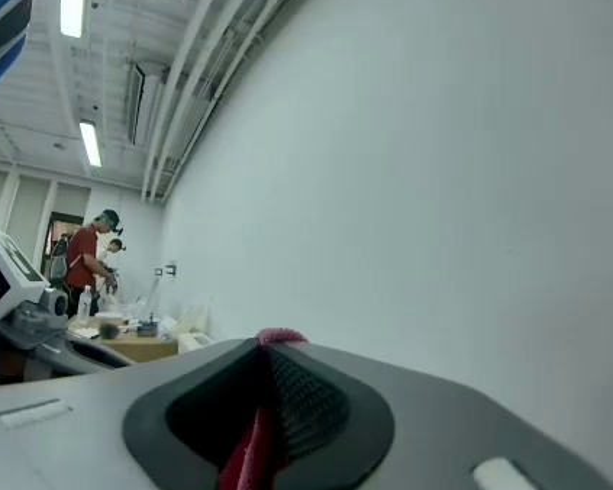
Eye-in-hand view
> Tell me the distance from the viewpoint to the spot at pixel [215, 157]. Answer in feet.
5.2 ft
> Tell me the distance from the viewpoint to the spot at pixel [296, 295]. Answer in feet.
2.2 ft
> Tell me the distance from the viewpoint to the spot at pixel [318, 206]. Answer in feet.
2.2 ft
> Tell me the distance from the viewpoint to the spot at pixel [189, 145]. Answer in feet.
7.6 ft
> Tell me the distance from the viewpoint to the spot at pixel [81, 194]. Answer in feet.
9.6 ft
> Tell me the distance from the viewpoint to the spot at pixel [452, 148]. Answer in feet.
1.3 ft
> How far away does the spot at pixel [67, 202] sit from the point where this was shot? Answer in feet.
8.9 ft
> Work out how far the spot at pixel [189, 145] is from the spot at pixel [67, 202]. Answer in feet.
10.8 ft
